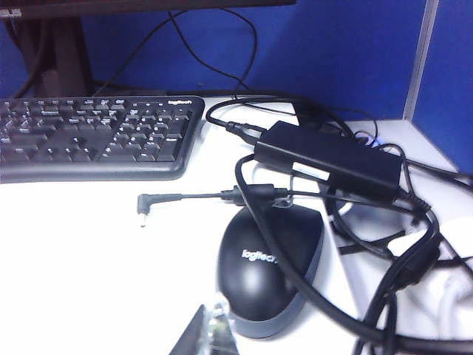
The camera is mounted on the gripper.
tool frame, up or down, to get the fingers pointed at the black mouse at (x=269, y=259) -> down
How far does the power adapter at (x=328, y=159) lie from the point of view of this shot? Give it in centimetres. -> 30.2 centimeters
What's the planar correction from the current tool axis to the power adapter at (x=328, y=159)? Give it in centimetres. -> right: 8.3 centimeters, then down: 6.3 centimeters
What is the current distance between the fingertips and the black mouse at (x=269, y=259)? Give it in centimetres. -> 8.9 centimeters
